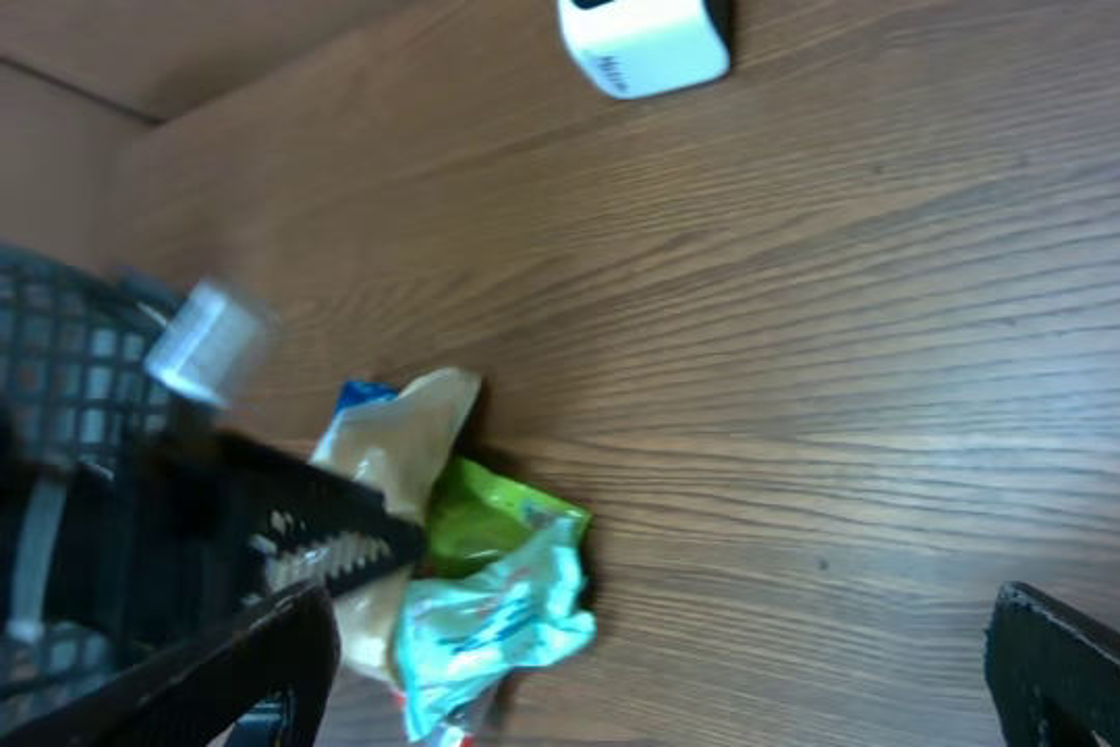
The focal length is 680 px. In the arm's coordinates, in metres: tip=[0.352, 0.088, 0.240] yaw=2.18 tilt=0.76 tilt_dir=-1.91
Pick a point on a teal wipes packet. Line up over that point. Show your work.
Teal wipes packet: pixel (490, 623)
Where the gripper would land: (919, 524)
Offset right in the picture ≈ -0.213 m
Offset up in the picture ≈ -0.057 m
Picture right, in the arm's axes = (cos(yaw), sin(yaw)) = (cos(2.18), sin(2.18)) = (-0.572, 0.820)
Picture up, in the arm's axes = (-sin(yaw), cos(yaw)) = (-0.820, -0.572)
Move = offset right × picture right + offset up × picture up = -0.213 × (-0.572, 0.820) + (-0.057) × (-0.820, -0.572) = (0.169, -0.142) m
Goal = tip + move = (0.352, 0.088) + (0.169, -0.142) = (0.521, -0.054) m
Length of the move = √(0.169² + (-0.142)²) = 0.221 m
Lined up already (within 0.02 m)? 0.221 ≥ 0.02, so no
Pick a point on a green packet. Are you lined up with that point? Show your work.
Green packet: pixel (490, 511)
Where the gripper would land: (919, 524)
Offset right in the picture ≈ -0.252 m
Offset up in the picture ≈ 0.001 m
Picture right, in the arm's axes = (cos(yaw), sin(yaw)) = (cos(2.18), sin(2.18)) = (-0.572, 0.820)
Picture up, in the arm's axes = (-sin(yaw), cos(yaw)) = (-0.820, -0.572)
Move = offset right × picture right + offset up × picture up = -0.252 × (-0.572, 0.820) + 0.001 × (-0.820, -0.572) = (0.143, -0.207) m
Goal = tip + move = (0.352, 0.088) + (0.143, -0.207) = (0.495, -0.119) m
Length of the move = √(0.143² + (-0.207)²) = 0.252 m
Lined up (within 0.02 m)? 0.252 ≥ 0.02, so no
